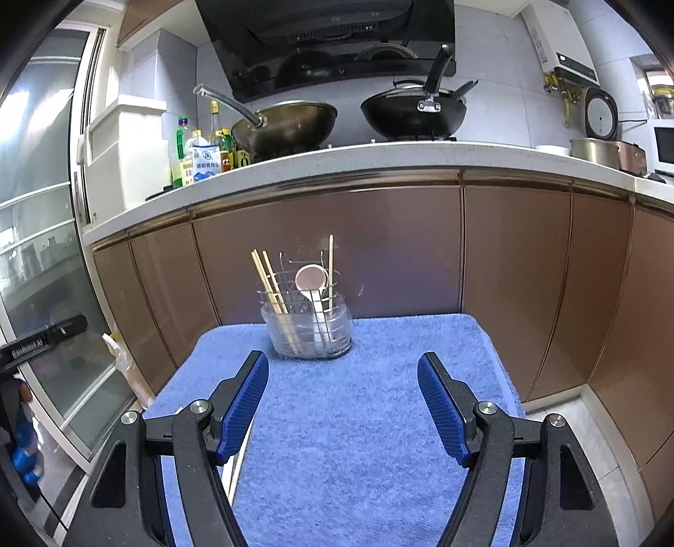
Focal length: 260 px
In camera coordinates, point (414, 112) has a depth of 0.53 m.
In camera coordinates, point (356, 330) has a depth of 0.49 m.
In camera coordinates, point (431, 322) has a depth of 0.48 m.
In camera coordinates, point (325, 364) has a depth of 0.42 m.
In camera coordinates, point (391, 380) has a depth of 0.36 m.
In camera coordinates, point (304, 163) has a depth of 0.42 m.
